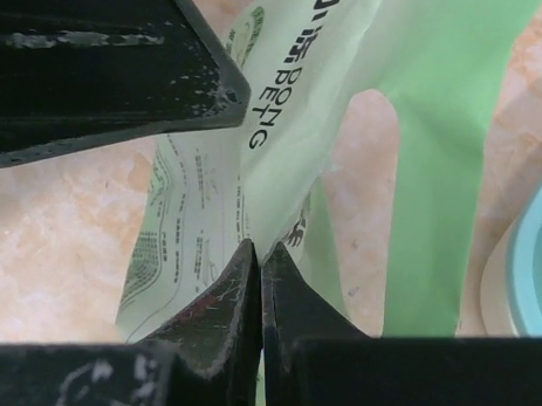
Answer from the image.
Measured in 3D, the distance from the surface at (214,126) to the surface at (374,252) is 11.8 inches.
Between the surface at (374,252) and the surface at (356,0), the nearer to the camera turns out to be the surface at (356,0).
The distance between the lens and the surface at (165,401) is 1.5 inches.
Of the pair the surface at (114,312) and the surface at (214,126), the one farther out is the surface at (114,312).
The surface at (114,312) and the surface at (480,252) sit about 11.7 inches from each other.
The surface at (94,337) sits 14.9 inches from the camera.
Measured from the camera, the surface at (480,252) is 16.7 inches away.
